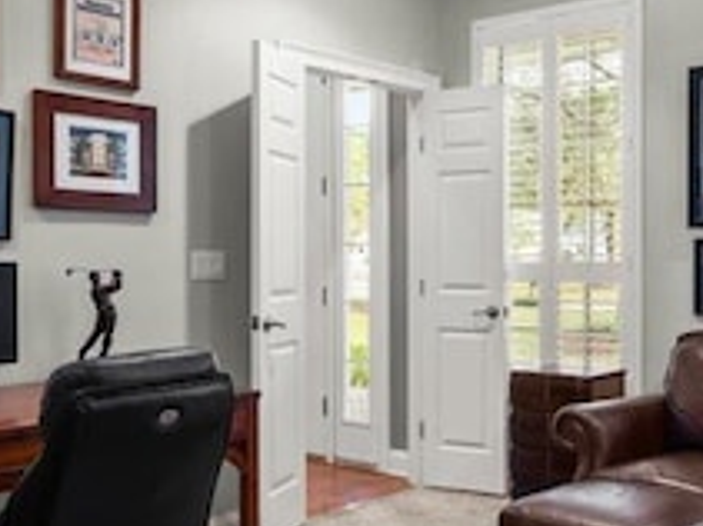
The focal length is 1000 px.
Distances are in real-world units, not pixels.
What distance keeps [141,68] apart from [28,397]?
149 cm

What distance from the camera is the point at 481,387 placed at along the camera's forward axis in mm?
5124

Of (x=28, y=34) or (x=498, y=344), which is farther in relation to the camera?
(x=498, y=344)

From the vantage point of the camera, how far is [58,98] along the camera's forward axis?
12.7 feet

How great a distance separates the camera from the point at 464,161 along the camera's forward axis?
5.24m

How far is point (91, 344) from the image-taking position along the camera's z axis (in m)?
3.77

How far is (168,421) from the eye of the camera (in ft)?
7.89

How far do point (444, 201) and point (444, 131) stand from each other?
1.24 ft

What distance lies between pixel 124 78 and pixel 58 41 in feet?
0.98

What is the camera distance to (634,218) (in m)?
4.80

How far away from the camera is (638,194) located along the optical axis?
15.7 ft

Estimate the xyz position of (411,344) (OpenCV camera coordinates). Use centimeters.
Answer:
(34, 45, 544)

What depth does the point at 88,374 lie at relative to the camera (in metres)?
2.28

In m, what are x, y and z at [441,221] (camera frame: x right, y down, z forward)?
(0.50, -0.22, 5.31)

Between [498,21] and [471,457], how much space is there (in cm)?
234

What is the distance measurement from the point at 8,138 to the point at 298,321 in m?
1.46

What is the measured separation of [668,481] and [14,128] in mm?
2623

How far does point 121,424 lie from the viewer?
7.63 feet

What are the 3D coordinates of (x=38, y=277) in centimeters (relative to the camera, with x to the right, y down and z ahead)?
(-114, 6, 381)
